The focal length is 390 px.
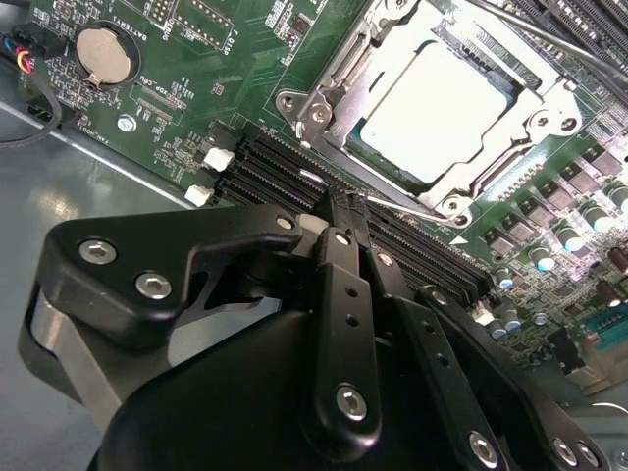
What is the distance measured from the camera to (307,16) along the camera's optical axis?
13.5 cm

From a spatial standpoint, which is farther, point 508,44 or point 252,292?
point 508,44

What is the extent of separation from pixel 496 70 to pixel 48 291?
149mm

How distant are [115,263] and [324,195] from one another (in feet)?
0.317

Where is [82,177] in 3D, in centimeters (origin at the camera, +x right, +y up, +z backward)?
(-9.4, 2.3, -15.8)

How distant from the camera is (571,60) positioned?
0.135 meters

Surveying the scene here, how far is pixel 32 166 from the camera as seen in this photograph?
15.0 centimetres

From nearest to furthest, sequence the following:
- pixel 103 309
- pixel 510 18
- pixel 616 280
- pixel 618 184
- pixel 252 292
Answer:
pixel 103 309
pixel 252 292
pixel 510 18
pixel 618 184
pixel 616 280

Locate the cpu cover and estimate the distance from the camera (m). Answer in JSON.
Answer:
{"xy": [324, 98], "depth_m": 0.145}

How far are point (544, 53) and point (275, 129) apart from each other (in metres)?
0.102

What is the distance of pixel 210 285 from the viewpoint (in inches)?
3.76

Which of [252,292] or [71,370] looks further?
[252,292]

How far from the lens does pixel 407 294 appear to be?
0.367ft

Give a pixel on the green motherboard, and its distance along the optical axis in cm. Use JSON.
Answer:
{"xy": [197, 69], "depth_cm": 14.8}

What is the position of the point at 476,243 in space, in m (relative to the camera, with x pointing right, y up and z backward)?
(0.079, -0.005, -0.186)

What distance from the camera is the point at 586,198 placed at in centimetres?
16.7

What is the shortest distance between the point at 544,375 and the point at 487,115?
0.554 ft

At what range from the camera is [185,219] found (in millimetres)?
91

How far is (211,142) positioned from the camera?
6.48 inches
